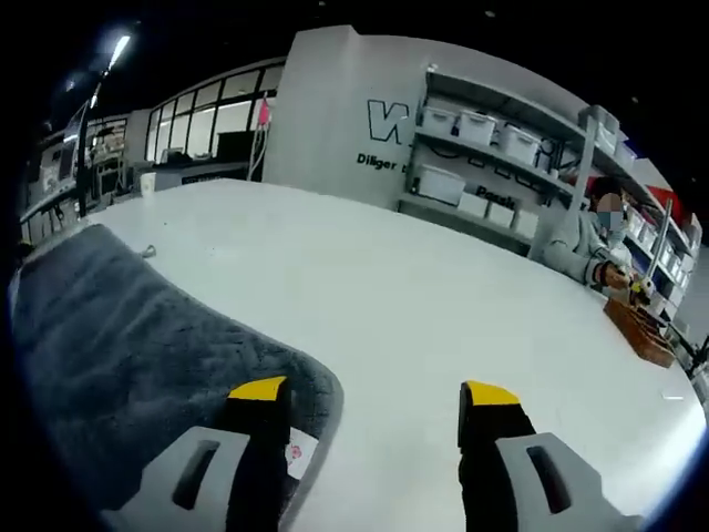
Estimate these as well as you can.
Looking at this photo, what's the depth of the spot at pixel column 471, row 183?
Approx. 2086 mm

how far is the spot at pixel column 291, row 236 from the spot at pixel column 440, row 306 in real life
Approx. 279 mm

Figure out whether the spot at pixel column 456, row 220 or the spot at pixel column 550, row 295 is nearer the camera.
The spot at pixel column 550, row 295

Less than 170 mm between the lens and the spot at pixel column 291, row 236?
No

